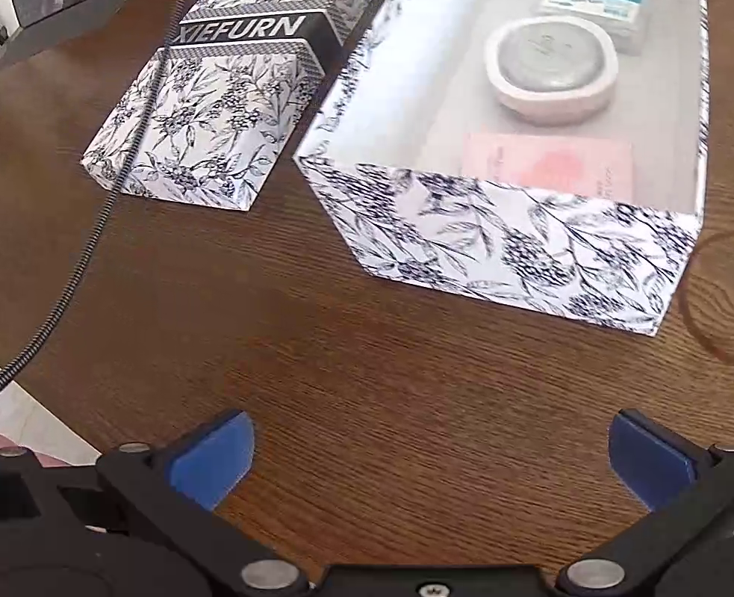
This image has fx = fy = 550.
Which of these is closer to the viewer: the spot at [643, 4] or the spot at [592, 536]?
the spot at [592, 536]
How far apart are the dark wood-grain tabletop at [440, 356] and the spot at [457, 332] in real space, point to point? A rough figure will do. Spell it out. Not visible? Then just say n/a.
fourteen millimetres
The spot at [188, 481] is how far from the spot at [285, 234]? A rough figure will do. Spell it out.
two hundred forty-four millimetres
